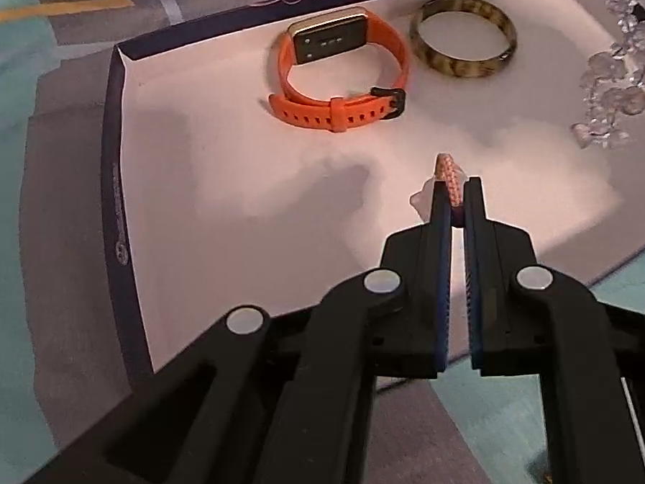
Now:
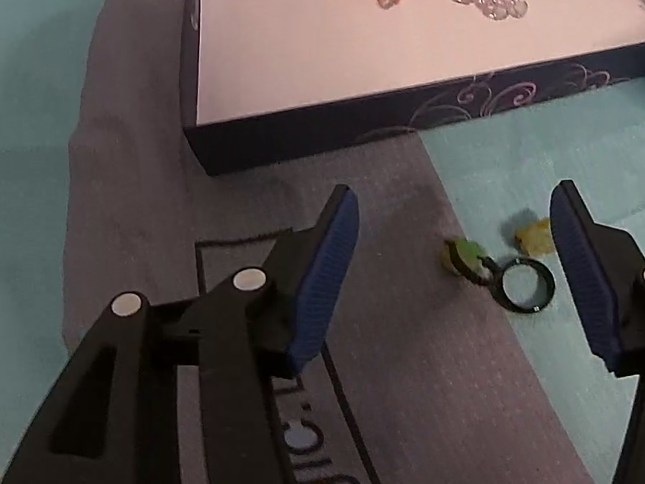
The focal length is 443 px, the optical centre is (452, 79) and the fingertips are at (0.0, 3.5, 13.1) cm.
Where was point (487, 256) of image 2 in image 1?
out of view
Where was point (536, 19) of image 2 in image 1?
[551, 163]
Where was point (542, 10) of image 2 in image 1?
[558, 145]
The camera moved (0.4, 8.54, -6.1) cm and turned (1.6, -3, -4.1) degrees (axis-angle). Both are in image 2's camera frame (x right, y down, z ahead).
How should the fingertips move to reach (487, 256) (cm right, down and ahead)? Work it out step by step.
Match in image 1: out of view, so can't triangulate
Estimated depth ~ 14.9 cm
Right of the camera ~ 1.2 cm
Down from the camera ~ 6.3 cm
Offset = (right, down, depth) - fingertips = (1.2, 6.3, 14.9) - (0.0, 3.5, 13.1) = (1.2, 2.8, 1.8) cm
If I closed now, would that point be between the fingertips? no
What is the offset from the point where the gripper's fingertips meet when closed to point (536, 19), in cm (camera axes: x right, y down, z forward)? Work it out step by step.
Match in image 1: (551, 163)
Lens distortion: small
Without the rotation = (551, 163) rotated by (-1.6, 3, 4.1) degrees = (569, 185)
Shift in y = 185 - 19 = 166 px
Pixels from centre = 185 - 79 = 106 px
Depth = (focal length * move down - pixels from centre * move ahead) / shift = (443 * 8.54 - 106 * (-6.1)) / 166 = (3783.22 - (-646.6)) / 166 = 4429.82 / 166 = 26.7 cm
Right of the camera = (x - centre x) * depth / focal length = (536 - 452) * 26.7 / 443 = 5.1 cm
Down from the camera = (y - centre y) * depth / focal length = (19 - 79) * 26.7 / 443 = -3.6 cm
Offset = (right, down, depth) - fingertips = (5.1, -3.6, 26.7) - (0.0, 3.5, 13.1) = (5.1, -7.1, 13.6) cm
If I closed now, would that point be between the fingertips? no
